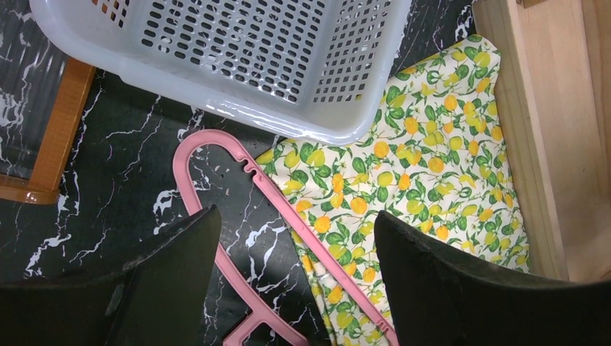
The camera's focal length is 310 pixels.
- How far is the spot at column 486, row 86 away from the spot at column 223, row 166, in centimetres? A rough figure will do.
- 38 centimetres
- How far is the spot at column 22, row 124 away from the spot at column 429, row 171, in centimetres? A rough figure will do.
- 46 centimetres
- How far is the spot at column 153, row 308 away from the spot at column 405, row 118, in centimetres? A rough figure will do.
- 39 centimetres
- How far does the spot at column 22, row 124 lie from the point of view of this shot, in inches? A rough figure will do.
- 11 inches
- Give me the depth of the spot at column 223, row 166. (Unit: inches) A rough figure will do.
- 14 inches
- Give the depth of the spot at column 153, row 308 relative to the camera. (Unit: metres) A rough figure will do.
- 0.08 metres
